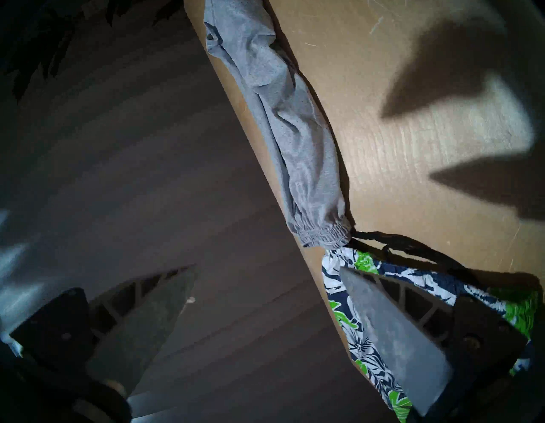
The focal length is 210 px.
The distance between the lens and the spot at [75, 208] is 81.7cm.
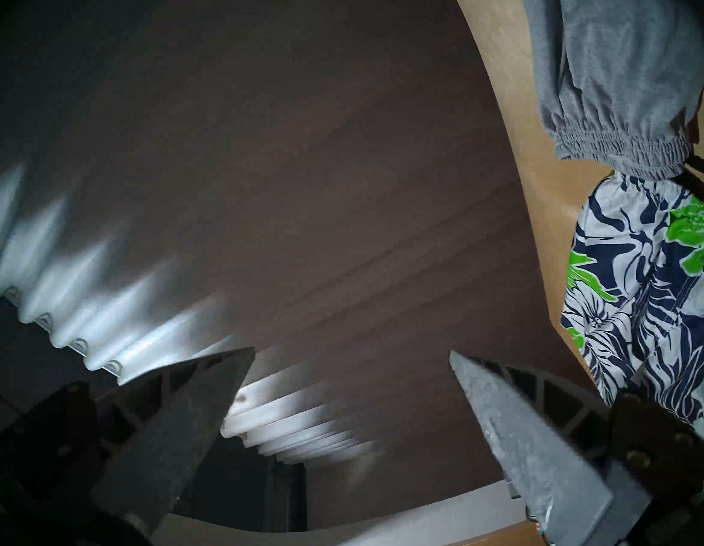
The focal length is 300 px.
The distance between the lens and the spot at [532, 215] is 47.1cm.
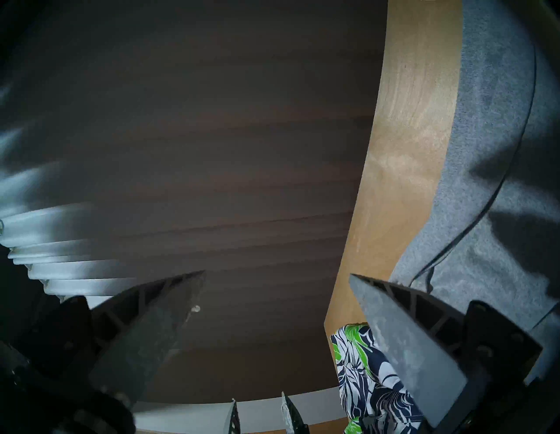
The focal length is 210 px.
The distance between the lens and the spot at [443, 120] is 16.1cm.
